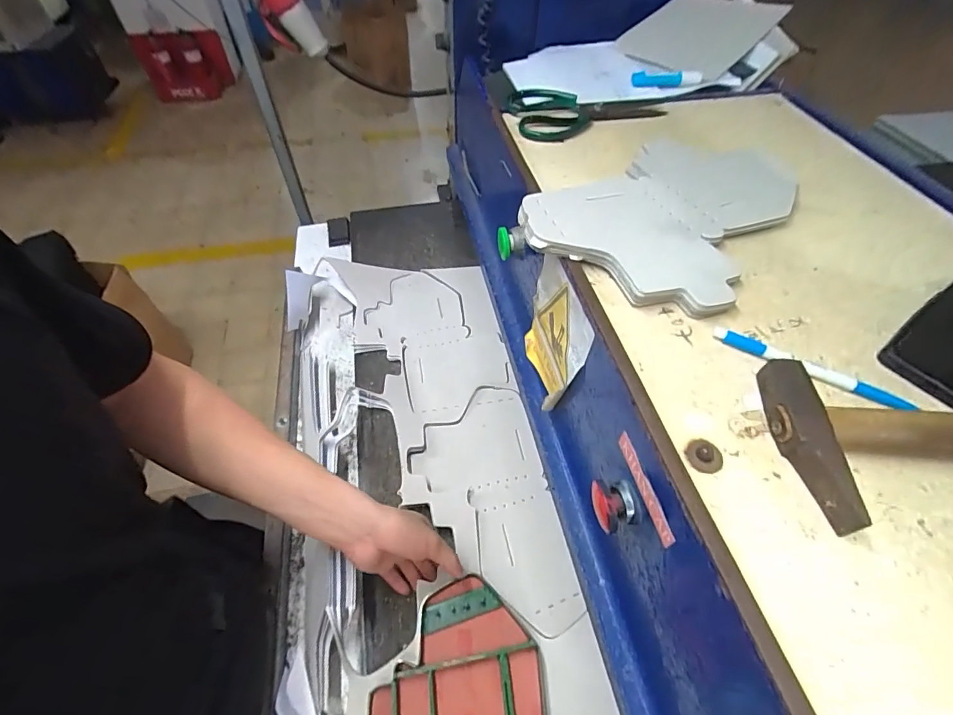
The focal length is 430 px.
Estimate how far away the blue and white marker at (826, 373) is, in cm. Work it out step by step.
Opposite edges: (714, 331), (917, 409)
Physical size parallel to the image plane ≈ 16.6 cm
Apparent size = √((917 - 714)² + (409 - 331)²) = 217 px
Depth = focal length × physical size / apparent size = 430 × 16.6 / 217 = 32.9 cm
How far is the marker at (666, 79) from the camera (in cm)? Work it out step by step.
Opposite edges: (630, 79), (701, 80)
Physical size parallel to the image plane ≈ 11.1 cm
Apparent size = √((701 - 630)² + (80 - 79)²) = 71 px
Depth = focal length × physical size / apparent size = 430 × 11.1 / 71 = 67.2 cm
